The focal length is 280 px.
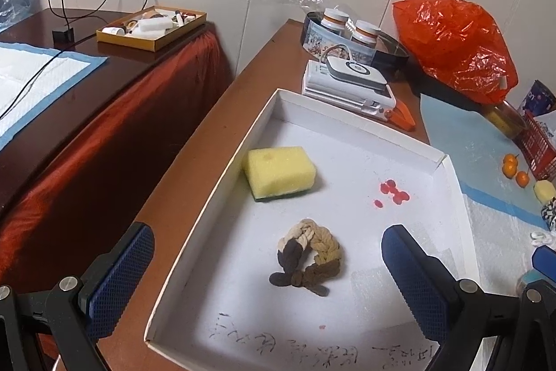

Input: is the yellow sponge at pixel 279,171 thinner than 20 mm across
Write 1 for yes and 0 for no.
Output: 0
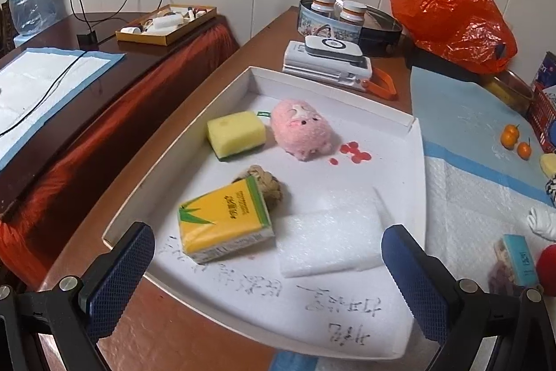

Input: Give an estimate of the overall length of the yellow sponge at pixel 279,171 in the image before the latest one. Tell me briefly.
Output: Somewhere around 66 mm.
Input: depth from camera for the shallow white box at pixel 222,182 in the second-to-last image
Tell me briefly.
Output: About 215 mm.
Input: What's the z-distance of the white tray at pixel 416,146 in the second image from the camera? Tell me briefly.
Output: Estimated at 306 mm.
